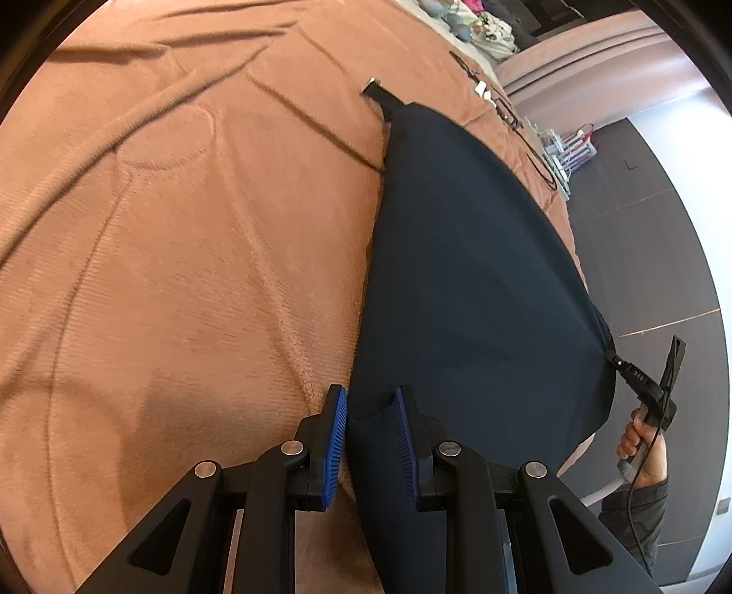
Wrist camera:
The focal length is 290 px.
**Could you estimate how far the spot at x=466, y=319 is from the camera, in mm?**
I'd estimate 171mm.

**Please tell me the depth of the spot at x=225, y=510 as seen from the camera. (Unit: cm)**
I'd estimate 5.6cm.

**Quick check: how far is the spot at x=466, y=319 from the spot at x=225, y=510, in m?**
~0.160m

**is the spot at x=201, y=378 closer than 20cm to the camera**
yes

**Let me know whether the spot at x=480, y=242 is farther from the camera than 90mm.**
yes

